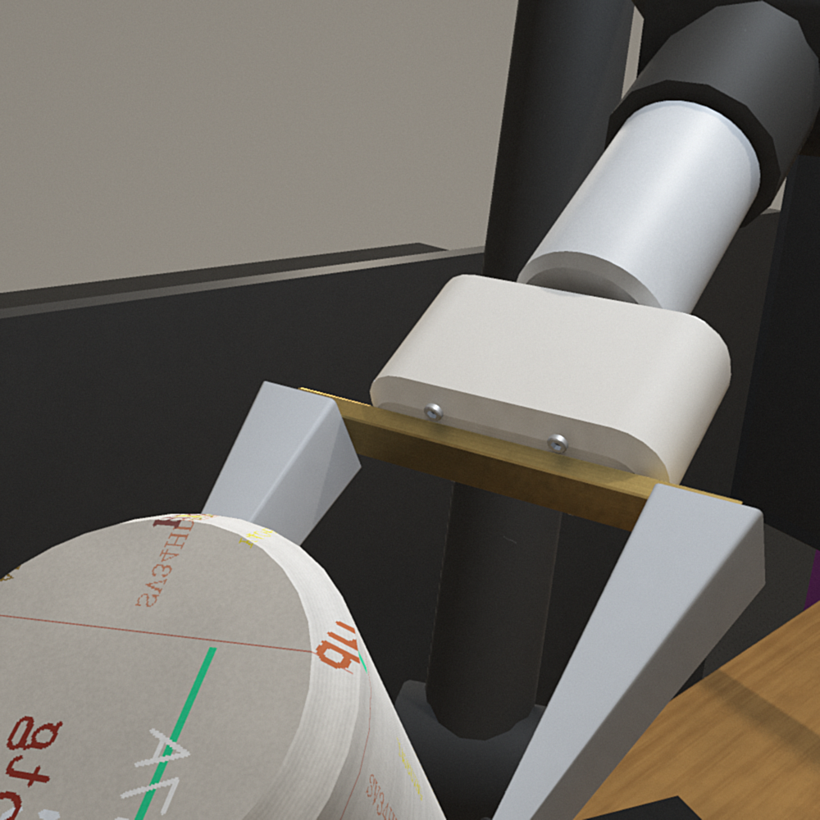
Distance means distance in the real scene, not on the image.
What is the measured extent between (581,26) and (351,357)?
0.423m

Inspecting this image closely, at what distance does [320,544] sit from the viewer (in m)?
0.951

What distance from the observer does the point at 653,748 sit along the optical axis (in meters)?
0.892

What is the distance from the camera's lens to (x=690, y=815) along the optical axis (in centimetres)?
78.1

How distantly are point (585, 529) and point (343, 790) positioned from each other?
110.8cm

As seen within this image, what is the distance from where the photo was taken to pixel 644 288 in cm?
29.7

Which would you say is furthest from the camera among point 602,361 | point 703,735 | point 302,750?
point 703,735

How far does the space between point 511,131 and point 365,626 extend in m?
0.578

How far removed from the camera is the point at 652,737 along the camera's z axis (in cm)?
90.5

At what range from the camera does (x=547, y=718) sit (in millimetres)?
224

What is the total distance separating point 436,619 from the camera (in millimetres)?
581

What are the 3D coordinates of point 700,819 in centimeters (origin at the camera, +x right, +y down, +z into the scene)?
(19.5, 27.5, 77.7)

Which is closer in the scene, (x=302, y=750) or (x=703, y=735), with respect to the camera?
(x=302, y=750)

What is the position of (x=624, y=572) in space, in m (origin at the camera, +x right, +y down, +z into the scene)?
(0.044, 0.034, 0.240)

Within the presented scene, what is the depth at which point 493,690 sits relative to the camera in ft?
1.835

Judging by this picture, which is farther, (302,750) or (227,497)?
(227,497)

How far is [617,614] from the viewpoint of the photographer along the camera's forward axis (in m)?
0.235

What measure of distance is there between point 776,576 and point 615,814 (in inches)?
90.04

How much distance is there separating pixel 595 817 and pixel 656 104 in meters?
0.564

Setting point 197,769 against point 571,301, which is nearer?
point 197,769

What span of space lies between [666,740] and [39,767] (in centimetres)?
80.0

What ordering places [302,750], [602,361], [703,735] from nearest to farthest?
[302,750] → [602,361] → [703,735]

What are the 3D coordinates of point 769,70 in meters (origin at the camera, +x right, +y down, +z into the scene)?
(0.106, -0.100, 0.341)
